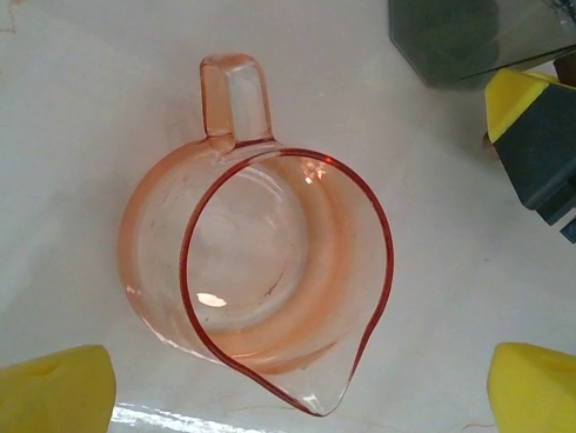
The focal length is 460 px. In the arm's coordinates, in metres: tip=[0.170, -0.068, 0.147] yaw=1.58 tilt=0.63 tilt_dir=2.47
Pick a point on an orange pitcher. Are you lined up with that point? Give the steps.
Orange pitcher: pixel (269, 266)
Going straight down, the gripper lands at: (179, 277)
Gap right in the image ≈ 0.045 m
Gap up in the image ≈ 0.003 m
Image right, in the arm's axes = (cos(yaw), sin(yaw)) = (cos(1.58), sin(1.58)) = (-0.009, 1.000)
Image up, in the arm's axes = (-sin(yaw), cos(yaw)) = (-1.000, -0.009)
Move = gap right × image right + gap up × image up = 0.045 × (-0.009, 1.000) + 0.003 × (-1.000, -0.009) = (-0.003, 0.045) m
New position = tip + move = (0.170, -0.068) + (-0.003, 0.045) = (0.167, -0.023) m
Distance to move = √((-0.003)² + 0.045²) = 0.045 m
Lined up (within 0.02 m)? 0.045 ≥ 0.02, so no
